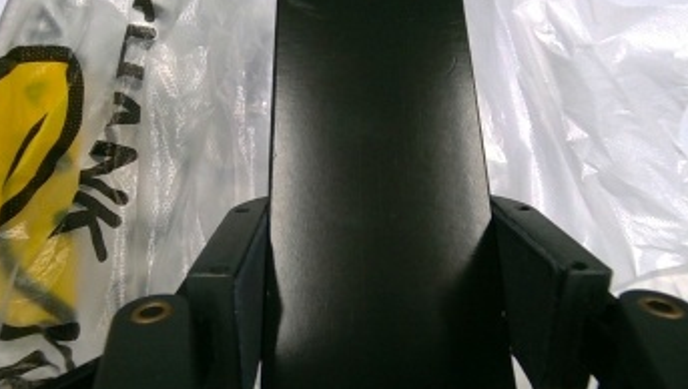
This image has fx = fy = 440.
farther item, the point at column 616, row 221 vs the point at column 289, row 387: The point at column 616, row 221.
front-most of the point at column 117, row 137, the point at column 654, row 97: The point at column 117, row 137.
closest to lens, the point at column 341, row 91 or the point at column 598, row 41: The point at column 341, row 91.
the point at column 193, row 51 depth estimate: 172 mm.
